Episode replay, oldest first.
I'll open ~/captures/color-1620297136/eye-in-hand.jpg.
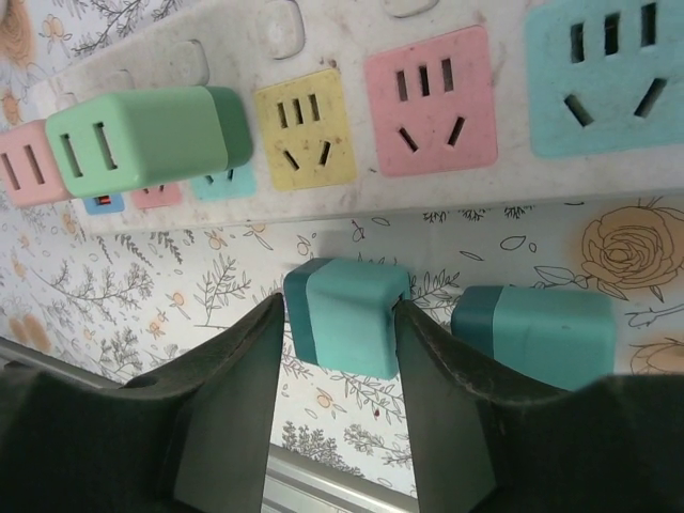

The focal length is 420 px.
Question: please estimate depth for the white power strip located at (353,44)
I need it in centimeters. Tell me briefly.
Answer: 11.6 cm or so.

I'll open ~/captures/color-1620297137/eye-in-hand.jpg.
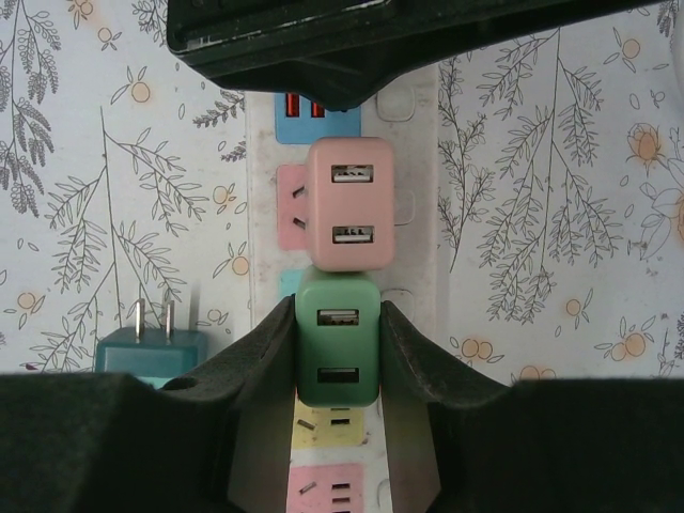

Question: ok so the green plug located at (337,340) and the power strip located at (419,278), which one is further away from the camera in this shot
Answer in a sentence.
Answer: The power strip is further.

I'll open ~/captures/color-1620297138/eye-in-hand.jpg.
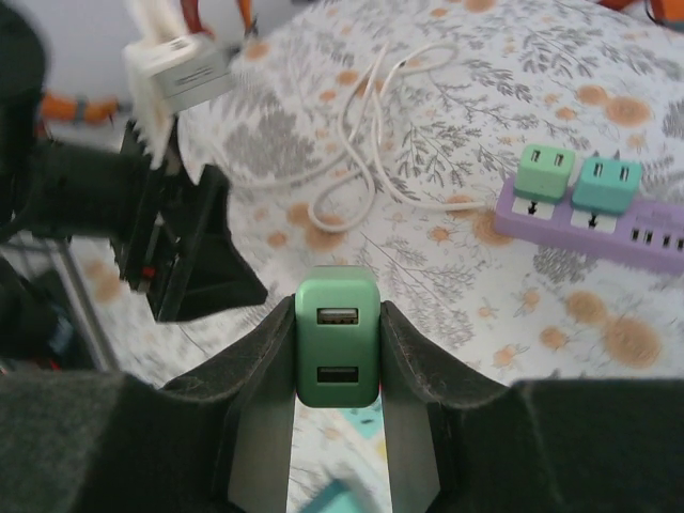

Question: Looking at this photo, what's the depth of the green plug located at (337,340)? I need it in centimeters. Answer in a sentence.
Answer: It's roughly 12.7 cm from the lens.

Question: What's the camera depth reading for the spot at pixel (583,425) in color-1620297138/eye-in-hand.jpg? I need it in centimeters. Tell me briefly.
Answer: About 3.2 cm from the camera.

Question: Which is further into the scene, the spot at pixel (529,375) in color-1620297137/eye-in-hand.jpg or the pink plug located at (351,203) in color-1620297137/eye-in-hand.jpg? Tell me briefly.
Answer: Probably the spot at pixel (529,375) in color-1620297137/eye-in-hand.jpg.

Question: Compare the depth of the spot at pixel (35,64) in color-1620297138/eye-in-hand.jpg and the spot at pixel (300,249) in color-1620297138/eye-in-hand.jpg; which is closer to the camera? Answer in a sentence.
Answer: The spot at pixel (35,64) in color-1620297138/eye-in-hand.jpg is closer.

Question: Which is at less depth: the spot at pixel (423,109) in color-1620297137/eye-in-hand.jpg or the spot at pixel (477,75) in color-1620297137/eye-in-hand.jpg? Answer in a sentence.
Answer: It's the spot at pixel (423,109) in color-1620297137/eye-in-hand.jpg.

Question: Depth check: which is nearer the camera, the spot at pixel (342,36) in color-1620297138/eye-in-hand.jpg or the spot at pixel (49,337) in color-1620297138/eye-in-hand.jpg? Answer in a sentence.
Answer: That's the spot at pixel (49,337) in color-1620297138/eye-in-hand.jpg.

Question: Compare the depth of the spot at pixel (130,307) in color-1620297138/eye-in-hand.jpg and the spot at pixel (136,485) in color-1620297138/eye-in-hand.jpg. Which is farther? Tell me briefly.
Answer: The spot at pixel (130,307) in color-1620297138/eye-in-hand.jpg, I'd say.

